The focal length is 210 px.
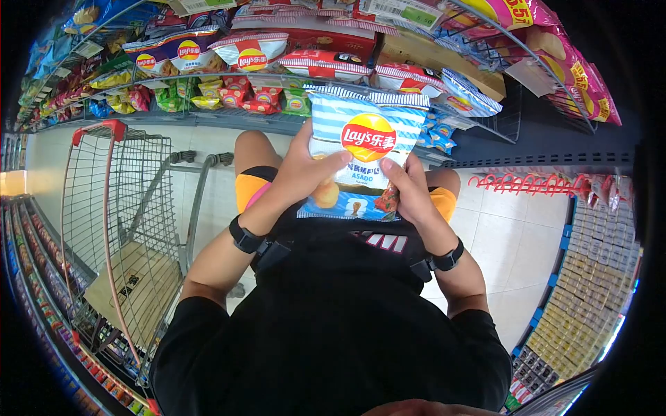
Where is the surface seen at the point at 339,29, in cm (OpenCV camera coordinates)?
(3.9, -39.4, 39.8)

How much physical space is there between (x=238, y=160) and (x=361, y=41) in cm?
42.4

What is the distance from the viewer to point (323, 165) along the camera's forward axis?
0.882ft

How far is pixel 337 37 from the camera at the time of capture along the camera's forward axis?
402mm

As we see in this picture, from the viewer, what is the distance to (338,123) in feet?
0.807

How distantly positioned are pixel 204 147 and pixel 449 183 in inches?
44.44

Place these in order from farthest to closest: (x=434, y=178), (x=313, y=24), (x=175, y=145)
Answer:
(x=175, y=145)
(x=434, y=178)
(x=313, y=24)

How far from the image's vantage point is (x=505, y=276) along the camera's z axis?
94.8 centimetres

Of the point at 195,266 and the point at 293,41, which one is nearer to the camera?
the point at 195,266

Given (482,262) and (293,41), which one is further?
(482,262)

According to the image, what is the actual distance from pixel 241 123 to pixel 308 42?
460 millimetres

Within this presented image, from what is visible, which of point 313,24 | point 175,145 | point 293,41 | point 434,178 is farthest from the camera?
point 175,145

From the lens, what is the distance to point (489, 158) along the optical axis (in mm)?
556

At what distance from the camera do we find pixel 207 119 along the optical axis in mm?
802

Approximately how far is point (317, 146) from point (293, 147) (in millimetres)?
35

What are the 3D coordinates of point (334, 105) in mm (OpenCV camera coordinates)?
(13, -105, 238)

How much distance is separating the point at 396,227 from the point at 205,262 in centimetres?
40.1

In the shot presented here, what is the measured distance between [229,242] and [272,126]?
1.967 feet

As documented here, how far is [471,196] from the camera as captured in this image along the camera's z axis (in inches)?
38.65

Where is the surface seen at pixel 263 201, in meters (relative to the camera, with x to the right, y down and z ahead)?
(-0.084, 0.010, 0.295)

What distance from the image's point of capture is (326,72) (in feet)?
1.139

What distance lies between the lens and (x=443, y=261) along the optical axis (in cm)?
31.2
